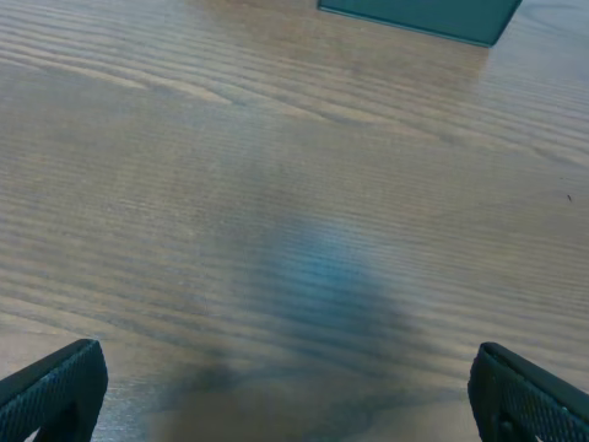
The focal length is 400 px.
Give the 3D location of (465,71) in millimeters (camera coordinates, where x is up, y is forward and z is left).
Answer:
(138, 370, -158)

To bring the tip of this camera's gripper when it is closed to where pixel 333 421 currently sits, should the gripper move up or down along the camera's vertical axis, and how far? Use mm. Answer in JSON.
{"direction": "down", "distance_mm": 60}

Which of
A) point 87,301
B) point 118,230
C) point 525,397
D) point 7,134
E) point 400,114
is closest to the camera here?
point 525,397

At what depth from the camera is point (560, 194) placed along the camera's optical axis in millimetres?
297

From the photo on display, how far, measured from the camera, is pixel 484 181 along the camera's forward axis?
29.2 centimetres

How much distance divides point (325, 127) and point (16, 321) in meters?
0.224

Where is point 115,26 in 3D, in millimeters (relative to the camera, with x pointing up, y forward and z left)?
(161, 325, 148)

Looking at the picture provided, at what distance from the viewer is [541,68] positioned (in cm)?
39.5

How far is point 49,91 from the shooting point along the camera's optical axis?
272 mm

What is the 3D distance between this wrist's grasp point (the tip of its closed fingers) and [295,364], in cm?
10.9

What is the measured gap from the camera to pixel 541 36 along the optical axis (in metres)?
0.434

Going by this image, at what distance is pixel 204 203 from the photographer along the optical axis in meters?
0.242

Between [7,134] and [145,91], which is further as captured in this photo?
[145,91]

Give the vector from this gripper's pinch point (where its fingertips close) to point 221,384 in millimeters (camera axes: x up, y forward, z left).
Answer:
(-43, 91, 31)

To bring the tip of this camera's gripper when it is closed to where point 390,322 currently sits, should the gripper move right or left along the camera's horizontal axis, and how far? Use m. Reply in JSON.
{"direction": "right", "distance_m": 0.055}

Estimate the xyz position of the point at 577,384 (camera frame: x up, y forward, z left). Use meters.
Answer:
(-0.088, 0.216, -0.152)

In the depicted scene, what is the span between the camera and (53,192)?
9.01 inches

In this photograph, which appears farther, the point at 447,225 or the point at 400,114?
the point at 400,114

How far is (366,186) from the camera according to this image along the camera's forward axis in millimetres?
271

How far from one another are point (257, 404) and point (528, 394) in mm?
136

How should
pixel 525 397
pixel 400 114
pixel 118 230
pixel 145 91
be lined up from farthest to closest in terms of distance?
pixel 400 114 → pixel 145 91 → pixel 118 230 → pixel 525 397

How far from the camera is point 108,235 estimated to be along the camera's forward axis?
220 mm

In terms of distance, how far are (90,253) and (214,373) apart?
0.094 m

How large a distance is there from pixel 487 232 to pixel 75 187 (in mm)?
261

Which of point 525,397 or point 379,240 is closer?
point 525,397

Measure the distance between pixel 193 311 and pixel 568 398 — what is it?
0.554 feet

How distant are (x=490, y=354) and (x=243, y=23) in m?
0.349
